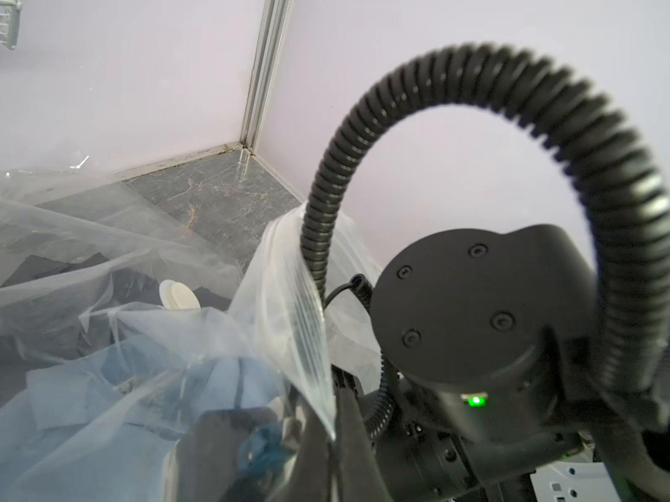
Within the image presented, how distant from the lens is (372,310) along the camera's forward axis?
101 millimetres

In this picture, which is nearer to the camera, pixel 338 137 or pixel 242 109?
pixel 338 137

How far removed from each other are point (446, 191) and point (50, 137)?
2.230ft

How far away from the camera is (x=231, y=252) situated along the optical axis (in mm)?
510

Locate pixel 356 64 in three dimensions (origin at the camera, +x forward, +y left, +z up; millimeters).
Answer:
(548, -41, 342)

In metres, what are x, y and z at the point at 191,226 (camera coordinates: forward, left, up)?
(0.507, 0.265, 0.043)

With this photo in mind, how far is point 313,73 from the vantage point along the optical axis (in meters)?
0.597

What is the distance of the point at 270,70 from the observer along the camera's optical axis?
0.641 metres

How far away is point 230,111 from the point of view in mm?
686

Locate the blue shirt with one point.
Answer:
(64, 418)

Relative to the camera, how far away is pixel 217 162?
2.095 ft

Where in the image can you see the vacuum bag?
(294,313)

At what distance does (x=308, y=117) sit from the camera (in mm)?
640

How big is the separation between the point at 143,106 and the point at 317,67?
1.147 feet

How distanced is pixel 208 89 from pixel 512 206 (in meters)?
0.650

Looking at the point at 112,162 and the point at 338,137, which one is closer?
the point at 338,137

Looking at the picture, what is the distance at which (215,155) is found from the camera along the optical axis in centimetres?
64.9

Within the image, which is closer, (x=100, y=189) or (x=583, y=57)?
(x=583, y=57)
